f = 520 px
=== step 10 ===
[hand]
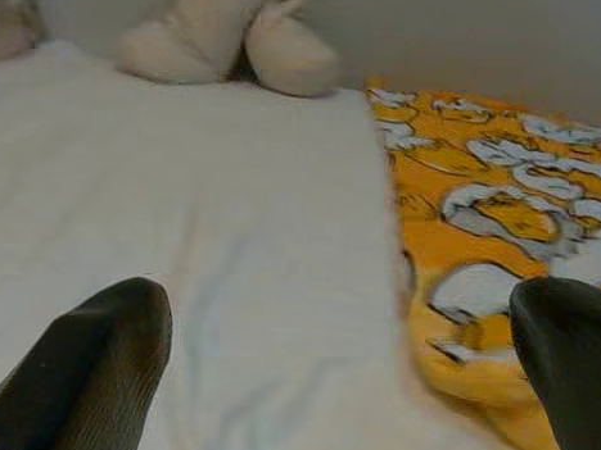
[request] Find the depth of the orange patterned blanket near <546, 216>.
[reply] 0.666 meters
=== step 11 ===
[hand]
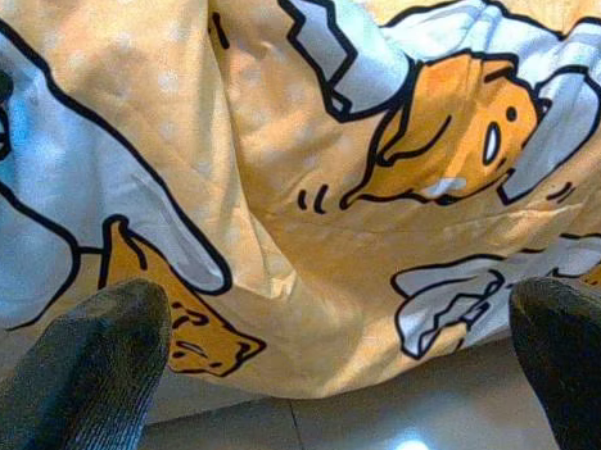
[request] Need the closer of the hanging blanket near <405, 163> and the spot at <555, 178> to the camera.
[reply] the hanging blanket near <405, 163>
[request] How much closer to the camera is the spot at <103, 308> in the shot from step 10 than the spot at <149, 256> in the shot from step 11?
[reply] 0.277 meters
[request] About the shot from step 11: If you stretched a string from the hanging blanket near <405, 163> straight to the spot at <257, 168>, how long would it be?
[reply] 0.100 meters
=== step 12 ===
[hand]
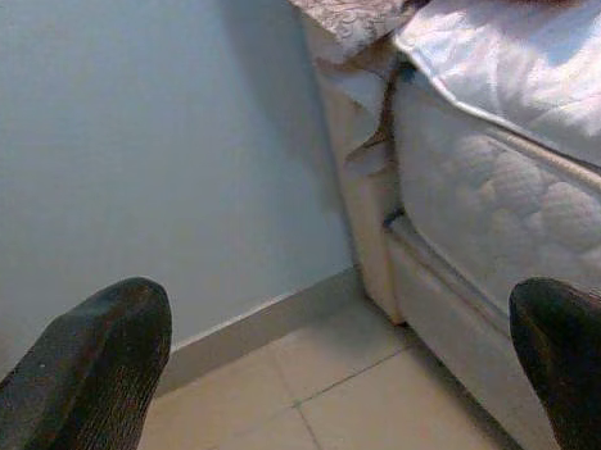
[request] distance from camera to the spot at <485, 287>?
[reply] 0.627 meters
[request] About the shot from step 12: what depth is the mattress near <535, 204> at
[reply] 0.487 meters
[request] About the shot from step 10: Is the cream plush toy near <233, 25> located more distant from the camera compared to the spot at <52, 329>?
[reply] yep
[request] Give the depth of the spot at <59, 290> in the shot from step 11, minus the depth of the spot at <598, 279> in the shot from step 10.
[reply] -0.174 meters
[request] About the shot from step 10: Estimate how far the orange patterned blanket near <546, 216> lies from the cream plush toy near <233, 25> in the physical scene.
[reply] 0.720 meters
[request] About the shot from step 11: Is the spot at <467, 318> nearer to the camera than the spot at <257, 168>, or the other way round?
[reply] the spot at <257, 168>
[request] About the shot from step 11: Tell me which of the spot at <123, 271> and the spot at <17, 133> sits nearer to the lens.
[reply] the spot at <17, 133>
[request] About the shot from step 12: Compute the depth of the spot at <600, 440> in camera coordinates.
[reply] 0.075 meters
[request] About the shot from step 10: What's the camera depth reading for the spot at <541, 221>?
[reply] 0.647 meters
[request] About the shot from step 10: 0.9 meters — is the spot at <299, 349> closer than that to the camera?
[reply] yep
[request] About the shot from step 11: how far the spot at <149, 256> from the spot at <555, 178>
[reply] 0.333 meters
